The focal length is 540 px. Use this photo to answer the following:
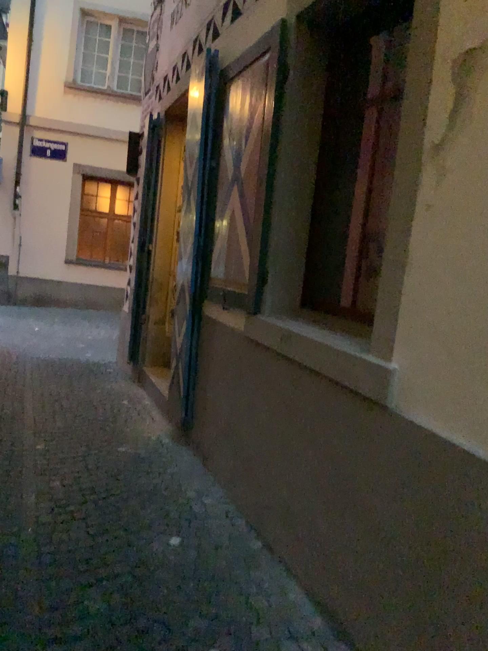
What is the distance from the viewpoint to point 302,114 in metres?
2.76

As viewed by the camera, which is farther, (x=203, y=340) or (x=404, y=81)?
(x=203, y=340)

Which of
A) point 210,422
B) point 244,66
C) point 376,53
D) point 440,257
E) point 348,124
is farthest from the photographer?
point 210,422

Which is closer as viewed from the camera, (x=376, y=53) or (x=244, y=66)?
(x=376, y=53)

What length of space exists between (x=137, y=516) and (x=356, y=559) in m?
1.27

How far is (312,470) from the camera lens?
2285 mm

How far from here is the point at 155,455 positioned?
3.65m

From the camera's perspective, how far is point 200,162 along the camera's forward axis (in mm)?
3736

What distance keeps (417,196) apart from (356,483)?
1.05 m

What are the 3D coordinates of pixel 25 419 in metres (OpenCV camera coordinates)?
(-1.67, 0.77, 4.13)

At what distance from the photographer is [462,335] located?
1.58 meters

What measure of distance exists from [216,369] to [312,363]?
1.22 m

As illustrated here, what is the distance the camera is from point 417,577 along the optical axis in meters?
1.66

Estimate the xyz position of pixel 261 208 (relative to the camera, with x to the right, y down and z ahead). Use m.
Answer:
(0.10, -0.59, 2.92)

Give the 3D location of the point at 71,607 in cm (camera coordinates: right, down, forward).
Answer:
(-65, 109, 203)

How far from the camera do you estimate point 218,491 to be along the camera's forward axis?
317cm

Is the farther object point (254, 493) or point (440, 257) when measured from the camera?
point (254, 493)

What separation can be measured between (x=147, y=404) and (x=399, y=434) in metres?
3.45

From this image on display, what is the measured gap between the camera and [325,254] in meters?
2.98

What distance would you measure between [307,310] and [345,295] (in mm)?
294

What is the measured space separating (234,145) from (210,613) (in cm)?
250

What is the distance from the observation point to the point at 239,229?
317 cm

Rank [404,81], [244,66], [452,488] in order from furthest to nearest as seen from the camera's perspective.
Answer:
[244,66], [404,81], [452,488]
